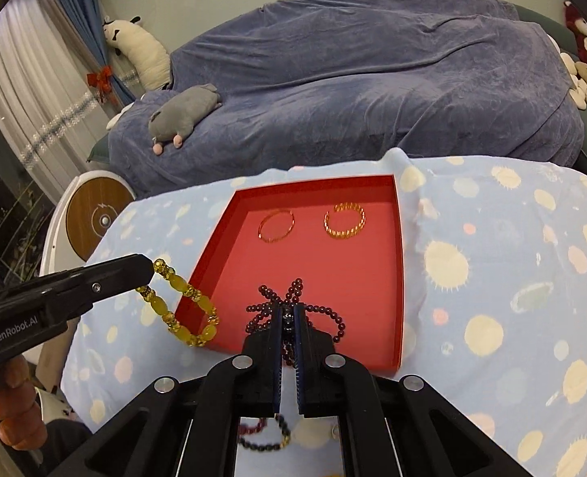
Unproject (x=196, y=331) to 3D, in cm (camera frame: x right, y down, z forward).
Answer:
(-12.4, 11.7, 28.9)

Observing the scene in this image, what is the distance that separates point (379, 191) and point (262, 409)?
1.044ft

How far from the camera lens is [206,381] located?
0.214 feet

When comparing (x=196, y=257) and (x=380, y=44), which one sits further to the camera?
(x=380, y=44)

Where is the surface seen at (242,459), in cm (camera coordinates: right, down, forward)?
(-5.0, 22.0, 17.5)

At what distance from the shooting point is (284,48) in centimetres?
97.3

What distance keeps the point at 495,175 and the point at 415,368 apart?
13.43 inches

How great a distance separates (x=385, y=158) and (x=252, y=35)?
1.156 metres

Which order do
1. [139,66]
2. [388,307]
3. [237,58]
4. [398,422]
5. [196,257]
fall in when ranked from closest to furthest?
1. [398,422]
2. [388,307]
3. [196,257]
4. [237,58]
5. [139,66]

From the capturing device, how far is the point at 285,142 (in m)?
0.853

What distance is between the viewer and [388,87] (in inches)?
29.50

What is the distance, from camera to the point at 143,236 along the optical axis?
1.636 feet

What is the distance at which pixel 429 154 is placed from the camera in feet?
2.448

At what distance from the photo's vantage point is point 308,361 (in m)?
0.079

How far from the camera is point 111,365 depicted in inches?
11.43

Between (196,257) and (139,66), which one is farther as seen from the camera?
(139,66)

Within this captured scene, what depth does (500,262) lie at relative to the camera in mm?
226

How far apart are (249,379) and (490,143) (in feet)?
3.150

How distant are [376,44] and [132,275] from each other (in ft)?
4.071

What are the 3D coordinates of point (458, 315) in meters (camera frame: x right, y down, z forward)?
(0.171, 0.077, 0.211)

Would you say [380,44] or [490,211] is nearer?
[490,211]

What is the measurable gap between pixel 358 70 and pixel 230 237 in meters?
1.011

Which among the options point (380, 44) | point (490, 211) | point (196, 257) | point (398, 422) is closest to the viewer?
point (398, 422)
